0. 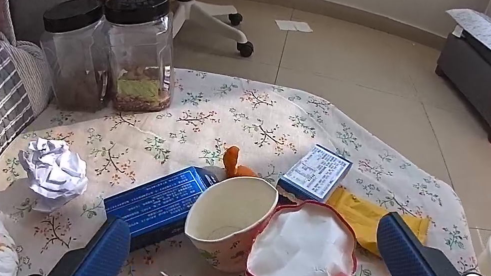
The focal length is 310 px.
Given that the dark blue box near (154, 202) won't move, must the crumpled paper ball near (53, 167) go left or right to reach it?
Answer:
Right
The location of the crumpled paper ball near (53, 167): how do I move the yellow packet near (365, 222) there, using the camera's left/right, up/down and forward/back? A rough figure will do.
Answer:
Left by 347 millimetres / up by 64 millimetres / back by 40 millimetres
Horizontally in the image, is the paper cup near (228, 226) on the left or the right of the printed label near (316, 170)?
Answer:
Left
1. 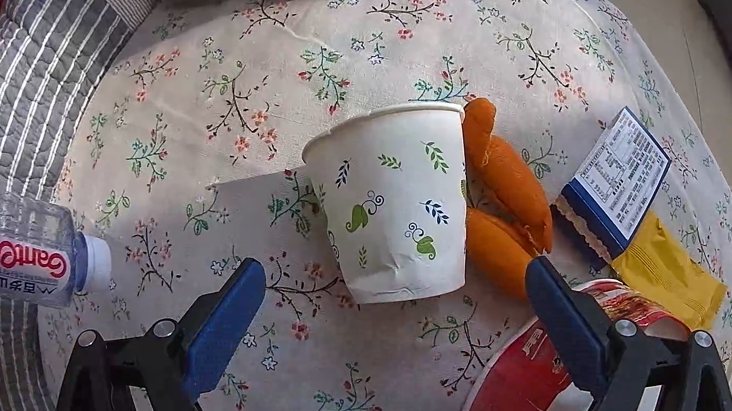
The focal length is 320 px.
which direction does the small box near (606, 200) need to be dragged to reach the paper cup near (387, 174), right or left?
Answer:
Left
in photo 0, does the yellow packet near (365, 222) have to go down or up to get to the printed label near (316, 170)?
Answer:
Up
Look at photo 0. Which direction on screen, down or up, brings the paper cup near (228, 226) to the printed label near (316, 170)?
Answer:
Up
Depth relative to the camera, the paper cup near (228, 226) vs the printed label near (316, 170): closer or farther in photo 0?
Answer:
Closer
